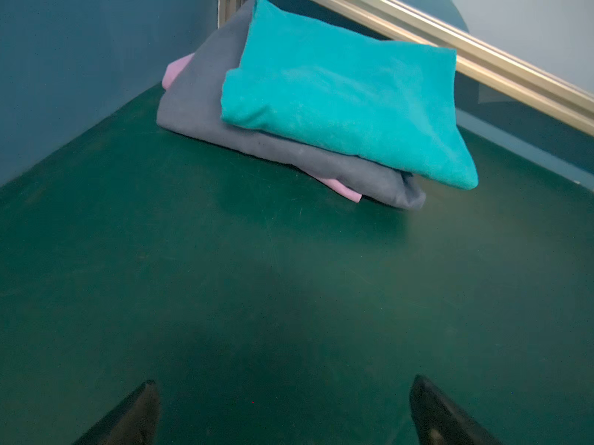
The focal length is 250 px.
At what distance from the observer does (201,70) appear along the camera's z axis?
222mm

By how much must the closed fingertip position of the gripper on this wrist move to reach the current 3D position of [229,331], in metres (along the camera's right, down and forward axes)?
(-0.038, 0.011, 0.063)

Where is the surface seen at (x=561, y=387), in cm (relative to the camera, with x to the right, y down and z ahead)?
(20.3, 11.9, 19.7)

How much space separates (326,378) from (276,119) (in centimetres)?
18.0

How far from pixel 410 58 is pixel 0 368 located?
38.1 cm

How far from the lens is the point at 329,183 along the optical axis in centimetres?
24.3

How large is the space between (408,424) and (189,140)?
266 mm

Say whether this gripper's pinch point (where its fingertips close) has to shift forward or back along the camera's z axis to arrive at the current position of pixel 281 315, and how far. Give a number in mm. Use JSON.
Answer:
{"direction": "forward", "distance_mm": 77}

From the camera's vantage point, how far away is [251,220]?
202mm

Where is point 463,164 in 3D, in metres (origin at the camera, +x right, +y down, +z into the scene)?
(0.142, -0.047, 0.222)

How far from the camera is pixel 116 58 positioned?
0.25 m

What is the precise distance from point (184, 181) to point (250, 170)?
0.190ft

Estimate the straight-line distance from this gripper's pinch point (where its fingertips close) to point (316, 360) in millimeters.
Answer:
76

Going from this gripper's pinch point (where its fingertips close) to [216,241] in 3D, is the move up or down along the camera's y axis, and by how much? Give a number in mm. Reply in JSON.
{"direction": "up", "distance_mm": 40}

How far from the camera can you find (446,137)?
0.23m

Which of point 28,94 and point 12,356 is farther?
point 28,94

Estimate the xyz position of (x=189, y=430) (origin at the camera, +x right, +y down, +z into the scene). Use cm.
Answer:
(-5.7, 10.3, 12.6)

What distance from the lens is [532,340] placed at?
0.698 feet

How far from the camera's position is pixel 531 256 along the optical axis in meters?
0.27

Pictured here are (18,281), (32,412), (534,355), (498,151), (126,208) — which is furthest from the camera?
(498,151)

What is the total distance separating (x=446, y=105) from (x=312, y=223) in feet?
0.57

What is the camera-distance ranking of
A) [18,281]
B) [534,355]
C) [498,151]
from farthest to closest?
[498,151] → [534,355] → [18,281]

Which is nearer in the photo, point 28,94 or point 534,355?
point 28,94

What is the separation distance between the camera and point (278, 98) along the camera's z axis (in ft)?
0.66

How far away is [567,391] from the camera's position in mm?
197

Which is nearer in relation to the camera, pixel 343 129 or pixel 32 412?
pixel 32 412

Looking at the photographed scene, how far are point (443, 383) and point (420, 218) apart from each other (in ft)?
0.45
